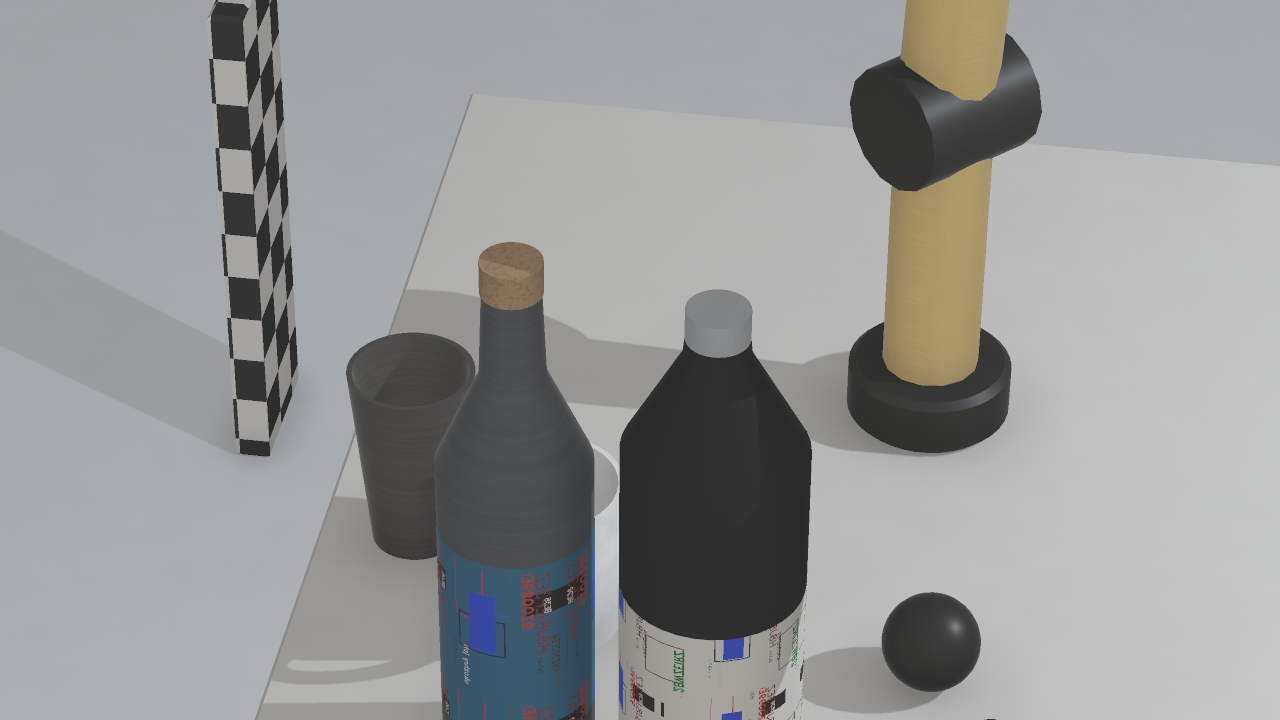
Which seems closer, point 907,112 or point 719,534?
point 719,534

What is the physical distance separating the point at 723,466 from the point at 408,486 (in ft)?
1.118

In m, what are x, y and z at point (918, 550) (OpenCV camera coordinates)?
(0.149, 0.102, 2.128)

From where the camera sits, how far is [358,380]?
208.8 cm

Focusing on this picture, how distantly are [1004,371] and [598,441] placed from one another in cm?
22.7

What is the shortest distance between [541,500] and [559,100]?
2.219 metres

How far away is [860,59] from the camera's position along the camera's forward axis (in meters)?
4.118

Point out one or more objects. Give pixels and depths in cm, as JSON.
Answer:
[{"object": "bottle", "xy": [713, 533], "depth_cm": 179.3}, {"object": "ball", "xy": [931, 642], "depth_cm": 200.4}]

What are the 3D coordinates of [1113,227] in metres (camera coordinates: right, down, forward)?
(0.282, -0.079, 2.371)

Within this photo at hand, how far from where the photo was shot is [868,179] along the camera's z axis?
2411 millimetres

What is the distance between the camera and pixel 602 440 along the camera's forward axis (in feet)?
7.228

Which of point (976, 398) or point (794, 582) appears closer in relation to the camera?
point (794, 582)

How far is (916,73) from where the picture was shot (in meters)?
2.073

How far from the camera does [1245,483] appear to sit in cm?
217.5

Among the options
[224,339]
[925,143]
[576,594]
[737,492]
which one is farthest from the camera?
[224,339]

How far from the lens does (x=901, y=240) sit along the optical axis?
214.2 cm

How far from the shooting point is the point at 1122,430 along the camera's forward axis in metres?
2.213

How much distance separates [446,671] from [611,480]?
0.535 ft
